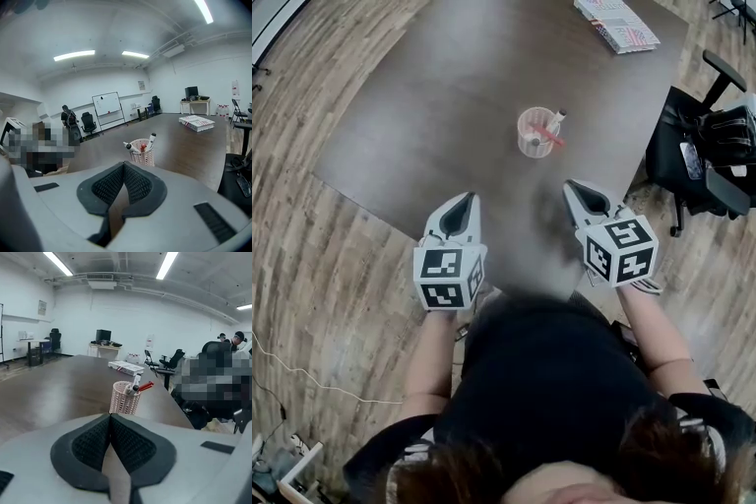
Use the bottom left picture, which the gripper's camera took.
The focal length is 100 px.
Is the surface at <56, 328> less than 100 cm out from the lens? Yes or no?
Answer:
No
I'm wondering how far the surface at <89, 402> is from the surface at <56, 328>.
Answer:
475.4 cm
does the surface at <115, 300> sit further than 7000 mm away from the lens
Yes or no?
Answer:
No
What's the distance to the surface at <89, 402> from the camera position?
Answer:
36.0 cm
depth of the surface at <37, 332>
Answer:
276.8 cm
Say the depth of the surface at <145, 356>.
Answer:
390.9 cm
